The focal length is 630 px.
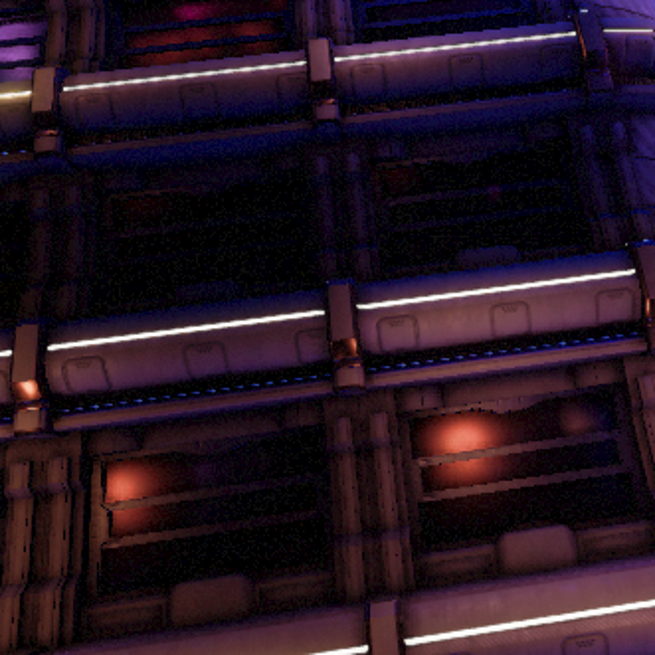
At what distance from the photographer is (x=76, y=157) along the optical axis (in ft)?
39.3

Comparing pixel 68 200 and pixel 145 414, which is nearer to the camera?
pixel 145 414

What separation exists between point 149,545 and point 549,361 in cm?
698

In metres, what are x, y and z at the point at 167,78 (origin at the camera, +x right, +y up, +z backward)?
(-2.81, 4.56, -11.69)

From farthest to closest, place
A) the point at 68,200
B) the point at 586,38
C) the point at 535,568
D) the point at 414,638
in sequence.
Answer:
the point at 68,200, the point at 586,38, the point at 535,568, the point at 414,638

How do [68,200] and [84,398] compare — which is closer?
[84,398]

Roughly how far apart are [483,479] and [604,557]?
2160 mm

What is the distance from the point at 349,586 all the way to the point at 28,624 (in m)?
4.68

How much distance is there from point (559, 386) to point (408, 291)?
3081mm

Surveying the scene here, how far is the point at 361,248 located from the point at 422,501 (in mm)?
4321

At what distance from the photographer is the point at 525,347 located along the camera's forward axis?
9.99m

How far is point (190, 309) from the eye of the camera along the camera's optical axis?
10731 millimetres

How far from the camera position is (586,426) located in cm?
1035

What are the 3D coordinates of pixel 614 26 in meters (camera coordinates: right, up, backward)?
(5.33, 5.61, -10.51)

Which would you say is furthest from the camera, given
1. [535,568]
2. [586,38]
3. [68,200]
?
[68,200]

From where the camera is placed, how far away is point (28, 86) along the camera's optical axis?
1206 centimetres

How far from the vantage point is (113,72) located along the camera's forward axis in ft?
39.2

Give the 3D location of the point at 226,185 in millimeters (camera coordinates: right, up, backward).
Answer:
(-1820, 2751, -12281)

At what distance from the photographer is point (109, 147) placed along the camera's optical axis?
1186cm

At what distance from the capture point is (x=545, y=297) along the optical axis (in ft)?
31.6

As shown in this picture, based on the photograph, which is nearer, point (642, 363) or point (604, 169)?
point (642, 363)

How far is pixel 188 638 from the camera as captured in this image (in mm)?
9746

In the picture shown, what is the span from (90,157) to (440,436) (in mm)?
7902
